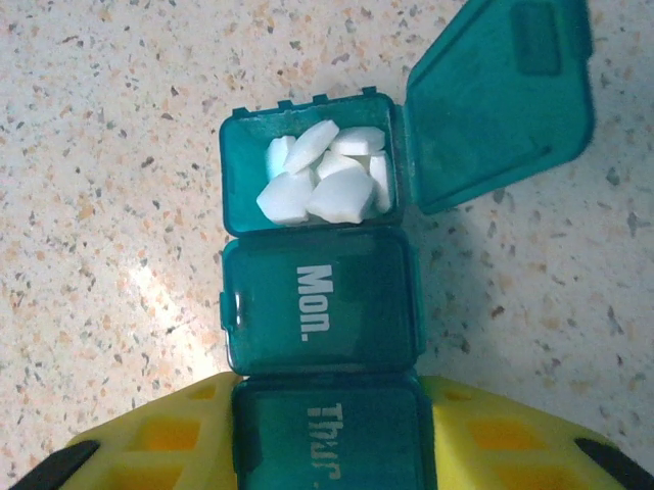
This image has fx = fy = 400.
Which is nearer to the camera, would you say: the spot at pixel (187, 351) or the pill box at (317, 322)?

The pill box at (317, 322)

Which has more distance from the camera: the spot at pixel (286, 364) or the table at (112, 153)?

The table at (112, 153)

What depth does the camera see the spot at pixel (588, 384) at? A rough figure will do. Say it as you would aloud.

Four inches

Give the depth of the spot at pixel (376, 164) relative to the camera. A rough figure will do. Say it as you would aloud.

Three inches

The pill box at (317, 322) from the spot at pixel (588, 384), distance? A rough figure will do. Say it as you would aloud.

Three inches

